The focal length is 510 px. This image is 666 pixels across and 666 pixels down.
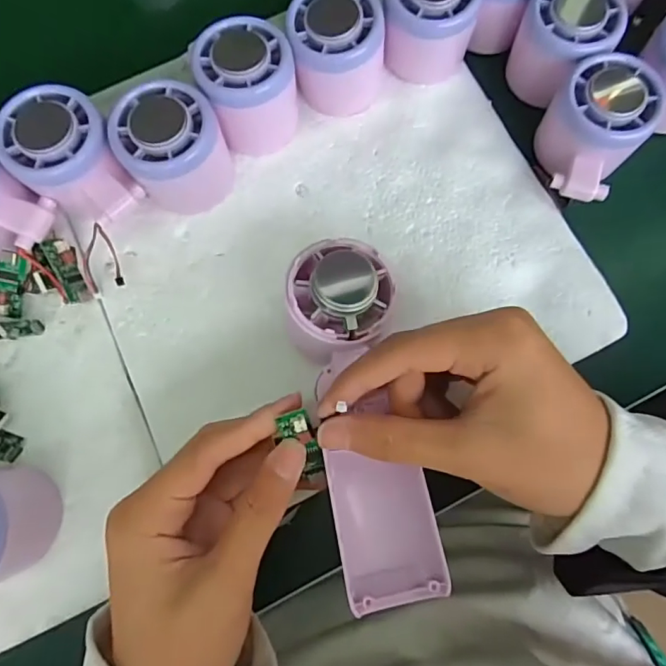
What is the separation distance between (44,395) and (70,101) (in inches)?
6.32

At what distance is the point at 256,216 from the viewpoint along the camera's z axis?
1.010 ft

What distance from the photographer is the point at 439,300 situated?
0.963ft

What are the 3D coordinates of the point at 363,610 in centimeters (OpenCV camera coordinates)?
(1.3, 11.2, 21.2)

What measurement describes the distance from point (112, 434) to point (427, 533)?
0.579ft

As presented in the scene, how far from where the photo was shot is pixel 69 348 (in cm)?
29.2

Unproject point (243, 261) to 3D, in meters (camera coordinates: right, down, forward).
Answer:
(-0.054, -0.044, 0.304)

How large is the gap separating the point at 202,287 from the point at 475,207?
172 mm

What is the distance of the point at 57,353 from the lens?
29.1 centimetres

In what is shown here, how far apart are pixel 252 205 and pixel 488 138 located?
15.5cm

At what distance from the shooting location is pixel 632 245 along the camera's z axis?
1.421ft

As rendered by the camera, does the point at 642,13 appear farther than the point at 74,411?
Yes

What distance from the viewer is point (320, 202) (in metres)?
0.308

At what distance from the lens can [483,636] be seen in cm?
34.1

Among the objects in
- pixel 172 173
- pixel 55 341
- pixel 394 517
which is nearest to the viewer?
pixel 394 517

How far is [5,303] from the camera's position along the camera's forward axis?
290 millimetres

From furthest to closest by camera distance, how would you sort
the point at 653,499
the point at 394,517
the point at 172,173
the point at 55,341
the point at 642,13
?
1. the point at 642,13
2. the point at 55,341
3. the point at 172,173
4. the point at 394,517
5. the point at 653,499

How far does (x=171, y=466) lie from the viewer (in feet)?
0.749

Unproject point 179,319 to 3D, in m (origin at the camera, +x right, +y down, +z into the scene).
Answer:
(-0.090, -0.008, 0.298)

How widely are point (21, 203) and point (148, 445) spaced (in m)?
0.146

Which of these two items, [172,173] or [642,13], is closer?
[172,173]

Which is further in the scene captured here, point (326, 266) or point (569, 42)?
point (569, 42)

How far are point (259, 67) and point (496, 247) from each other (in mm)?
169
